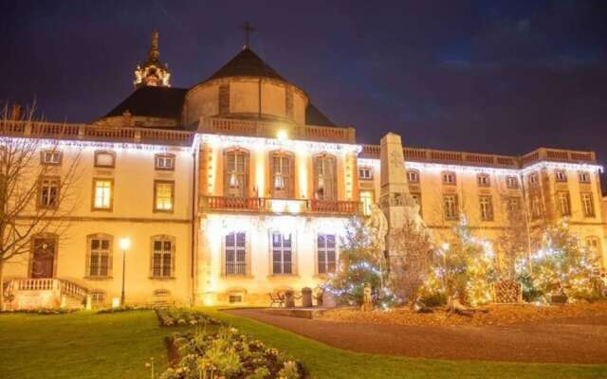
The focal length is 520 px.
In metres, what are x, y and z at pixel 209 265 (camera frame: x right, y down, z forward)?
(-5.29, 4.28, 29.34)

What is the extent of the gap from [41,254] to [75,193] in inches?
154

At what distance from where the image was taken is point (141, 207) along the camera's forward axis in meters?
32.1

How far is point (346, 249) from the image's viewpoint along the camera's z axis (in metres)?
21.2

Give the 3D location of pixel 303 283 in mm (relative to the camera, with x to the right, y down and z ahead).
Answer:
(-28, 5557, 30828)

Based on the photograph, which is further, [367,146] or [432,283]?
[367,146]

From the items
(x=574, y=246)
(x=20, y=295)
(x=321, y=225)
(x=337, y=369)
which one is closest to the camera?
(x=337, y=369)

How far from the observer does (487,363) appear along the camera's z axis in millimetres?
8539

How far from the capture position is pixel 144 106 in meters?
41.0

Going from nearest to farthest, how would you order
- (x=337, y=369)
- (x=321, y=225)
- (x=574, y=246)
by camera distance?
1. (x=337, y=369)
2. (x=574, y=246)
3. (x=321, y=225)

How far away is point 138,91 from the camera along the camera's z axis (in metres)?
42.7

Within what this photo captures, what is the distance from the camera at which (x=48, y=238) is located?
30.2 m

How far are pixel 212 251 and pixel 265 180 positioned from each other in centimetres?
556

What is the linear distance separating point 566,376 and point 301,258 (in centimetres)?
2388

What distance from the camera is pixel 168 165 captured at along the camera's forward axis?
33062 millimetres

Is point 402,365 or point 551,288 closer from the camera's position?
point 402,365

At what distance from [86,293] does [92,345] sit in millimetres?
20027

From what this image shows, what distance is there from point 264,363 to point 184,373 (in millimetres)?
1335

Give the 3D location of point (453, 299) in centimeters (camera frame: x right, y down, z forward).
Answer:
(450, 331, 1568)

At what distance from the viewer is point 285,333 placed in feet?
40.6

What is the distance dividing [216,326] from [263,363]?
222 inches

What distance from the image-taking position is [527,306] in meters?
16.9

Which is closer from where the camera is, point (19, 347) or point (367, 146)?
point (19, 347)
